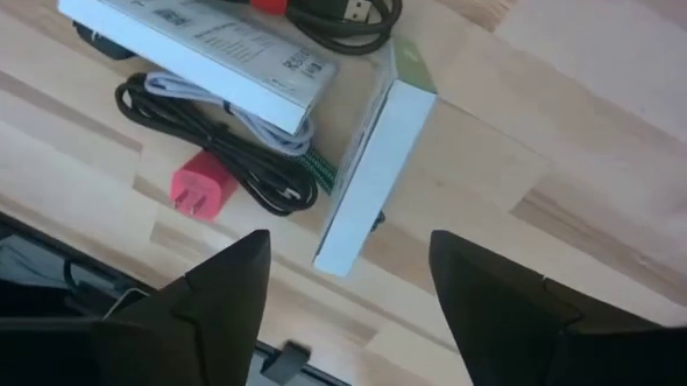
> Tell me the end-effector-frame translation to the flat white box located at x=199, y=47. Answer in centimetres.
Measured from the fingertips in the gripper's frame, the flat white box located at x=199, y=47 lies 6.0cm to the left, 5.1cm up and 7.6cm forward.
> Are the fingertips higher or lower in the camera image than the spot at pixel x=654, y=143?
In the camera image, the fingertips appear lower than the spot at pixel x=654, y=143.
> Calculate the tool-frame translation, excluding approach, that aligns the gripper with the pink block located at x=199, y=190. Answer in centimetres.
To line the gripper up with the pink block located at x=199, y=190 in its own frame, it should move 8.7cm to the left and 3.9cm down.
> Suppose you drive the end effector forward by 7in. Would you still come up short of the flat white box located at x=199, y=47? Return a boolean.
false
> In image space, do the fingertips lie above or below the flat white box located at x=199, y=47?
In the picture, the fingertips are below the flat white box located at x=199, y=47.
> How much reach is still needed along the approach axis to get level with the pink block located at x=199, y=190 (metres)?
The axial distance from the jaws to the pink block located at x=199, y=190 is 0.135m.
